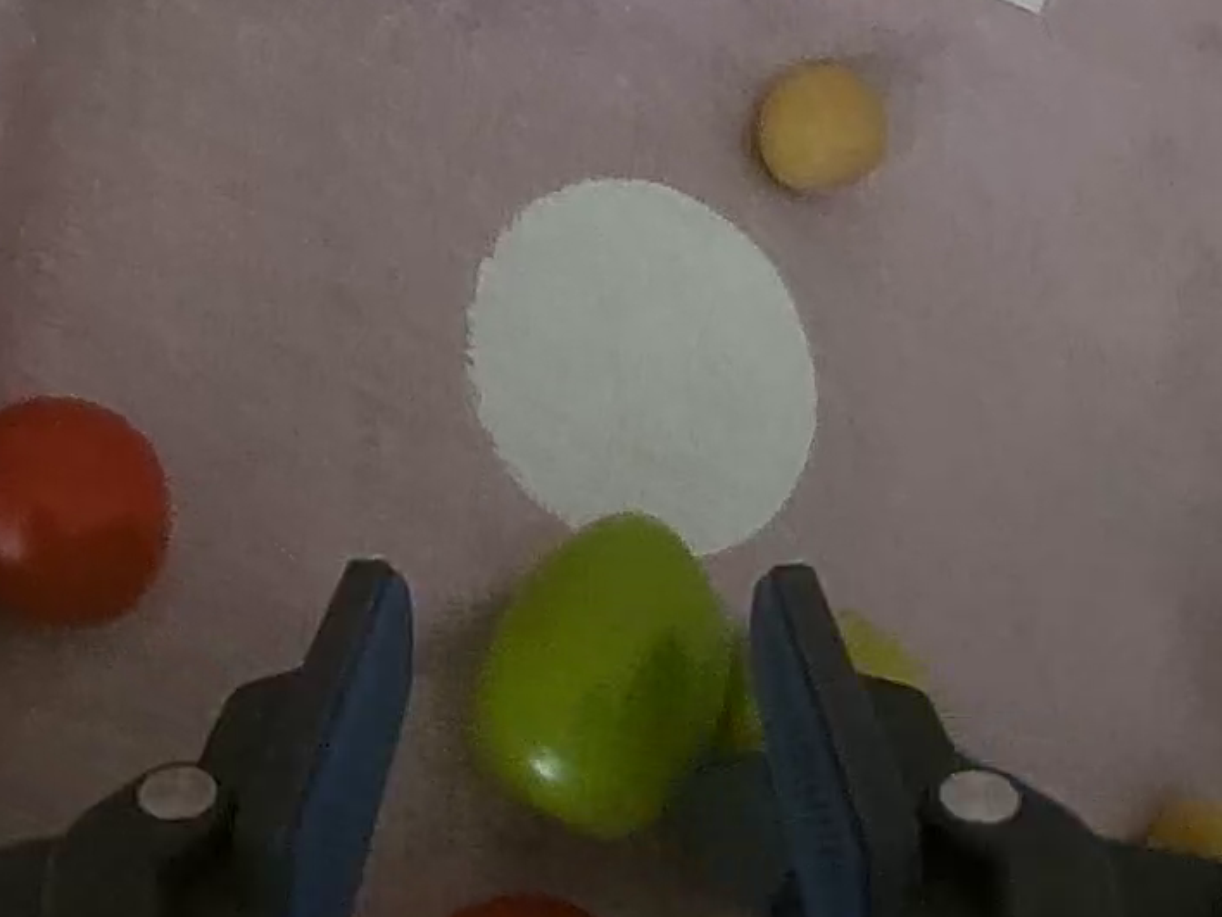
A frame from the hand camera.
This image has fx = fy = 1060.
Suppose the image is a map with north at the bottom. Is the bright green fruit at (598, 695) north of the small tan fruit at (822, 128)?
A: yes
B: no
A: yes
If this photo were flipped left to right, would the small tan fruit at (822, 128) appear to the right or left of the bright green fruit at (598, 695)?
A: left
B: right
A: left
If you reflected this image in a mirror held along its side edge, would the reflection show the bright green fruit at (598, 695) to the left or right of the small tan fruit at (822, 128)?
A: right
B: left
A: right
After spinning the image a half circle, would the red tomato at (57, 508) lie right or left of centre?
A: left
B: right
B: right
